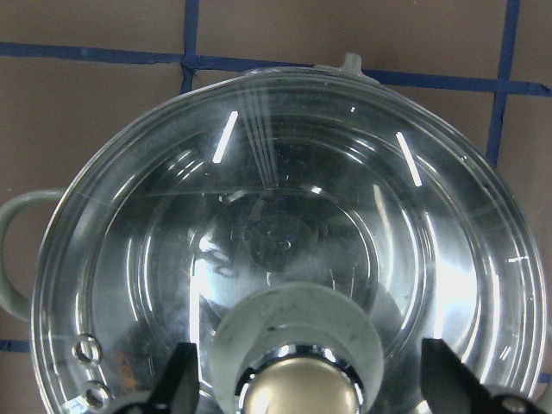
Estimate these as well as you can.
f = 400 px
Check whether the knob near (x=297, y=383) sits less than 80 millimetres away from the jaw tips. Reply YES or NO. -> YES
